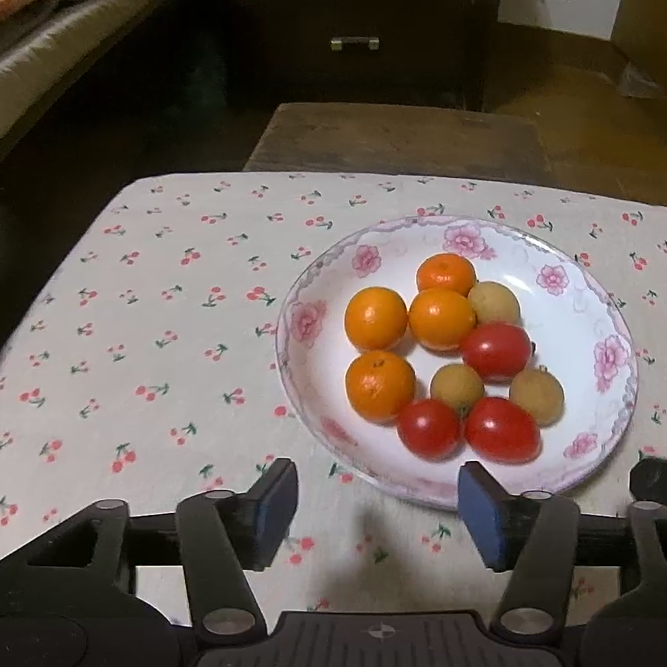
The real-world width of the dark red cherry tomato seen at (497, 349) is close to 32 millimetres.
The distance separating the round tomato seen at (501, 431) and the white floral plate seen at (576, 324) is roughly 97 millimetres.
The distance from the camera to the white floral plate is 281 millimetres.
